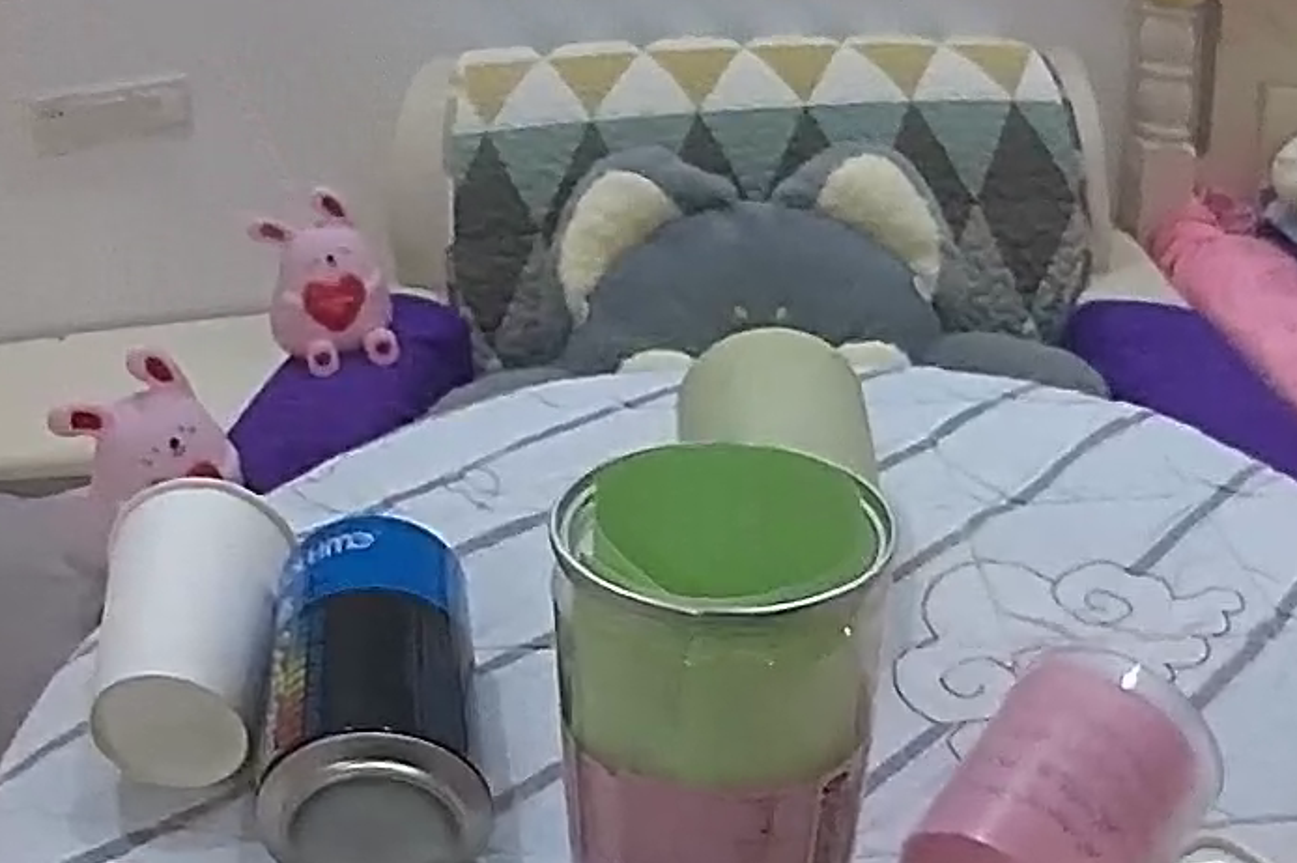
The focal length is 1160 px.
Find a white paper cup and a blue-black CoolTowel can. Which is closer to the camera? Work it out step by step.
White paper cup: at (199, 551), depth ≈ 35.6 cm
Blue-black CoolTowel can: at (376, 804), depth ≈ 28.5 cm
Compare the depths: 28.5 < 35.6
Closer to the camera: blue-black CoolTowel can
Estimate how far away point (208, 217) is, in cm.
136.3
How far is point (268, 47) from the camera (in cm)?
124.1
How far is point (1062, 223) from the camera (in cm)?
108.9
